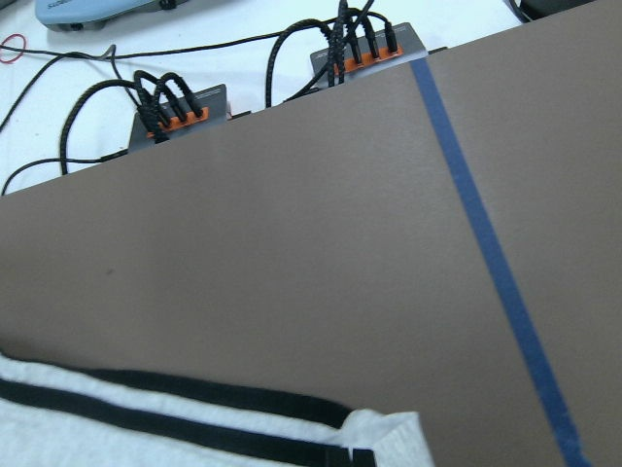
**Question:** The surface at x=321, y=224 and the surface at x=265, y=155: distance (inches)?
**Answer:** 2.4 inches.

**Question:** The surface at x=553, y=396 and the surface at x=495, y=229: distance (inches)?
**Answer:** 3.3 inches.

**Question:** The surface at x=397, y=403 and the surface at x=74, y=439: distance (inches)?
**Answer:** 6.7 inches.

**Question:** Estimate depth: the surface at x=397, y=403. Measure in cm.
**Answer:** 21.5 centimeters.

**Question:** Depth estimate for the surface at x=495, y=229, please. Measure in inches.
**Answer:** 9.2 inches.

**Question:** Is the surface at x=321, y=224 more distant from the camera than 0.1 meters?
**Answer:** Yes.

